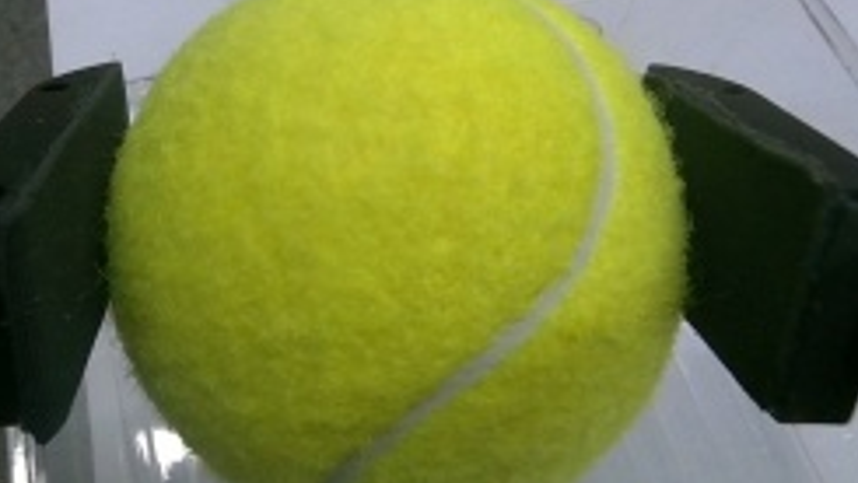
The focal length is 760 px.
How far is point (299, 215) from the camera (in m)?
0.080
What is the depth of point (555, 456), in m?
0.082
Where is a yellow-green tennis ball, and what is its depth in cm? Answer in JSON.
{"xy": [397, 208], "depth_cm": 7.8}
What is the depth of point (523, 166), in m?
0.080
